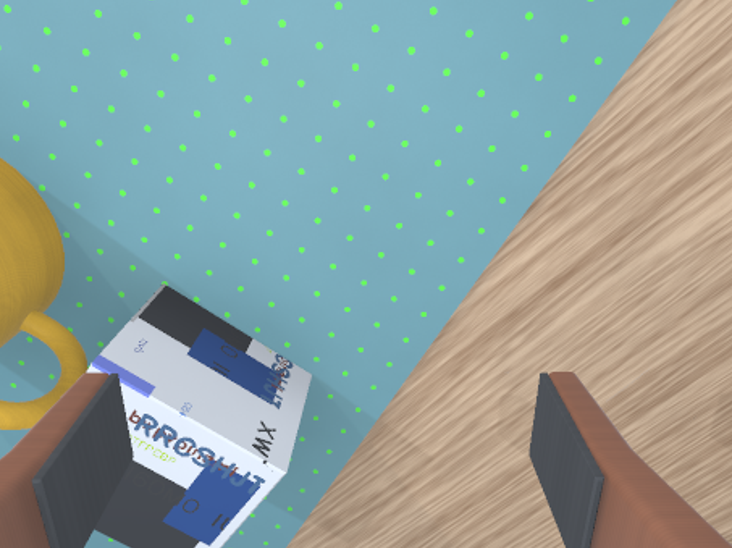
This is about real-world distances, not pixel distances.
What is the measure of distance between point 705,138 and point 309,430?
21.6 centimetres

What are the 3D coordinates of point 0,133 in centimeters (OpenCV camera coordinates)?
(-14.7, -5.7, 23.4)

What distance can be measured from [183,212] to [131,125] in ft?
0.129

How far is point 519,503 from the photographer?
301 mm

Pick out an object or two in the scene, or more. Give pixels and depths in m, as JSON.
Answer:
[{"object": "box", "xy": [196, 429], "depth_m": 0.207}]

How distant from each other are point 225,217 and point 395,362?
10.0 centimetres

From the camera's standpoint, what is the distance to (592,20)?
0.667 ft

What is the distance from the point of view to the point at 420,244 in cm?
24.2

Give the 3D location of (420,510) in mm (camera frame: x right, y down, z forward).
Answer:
(29, 126, 307)

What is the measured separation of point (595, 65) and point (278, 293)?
0.156 m

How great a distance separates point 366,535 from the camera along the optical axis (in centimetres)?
31.7

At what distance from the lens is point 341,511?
12.22 inches

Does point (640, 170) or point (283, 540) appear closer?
point (640, 170)

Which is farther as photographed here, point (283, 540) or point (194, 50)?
point (283, 540)

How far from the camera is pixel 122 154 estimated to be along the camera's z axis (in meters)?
0.234

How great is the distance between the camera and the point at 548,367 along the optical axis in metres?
0.266

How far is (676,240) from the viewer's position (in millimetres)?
237
